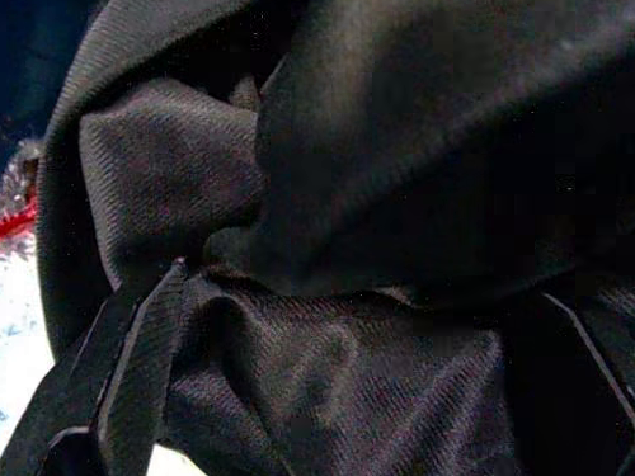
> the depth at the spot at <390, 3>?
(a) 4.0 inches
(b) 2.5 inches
b
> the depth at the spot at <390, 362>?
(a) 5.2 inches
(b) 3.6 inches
b
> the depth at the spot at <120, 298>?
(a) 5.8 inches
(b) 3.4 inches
b
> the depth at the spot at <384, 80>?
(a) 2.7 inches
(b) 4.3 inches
a
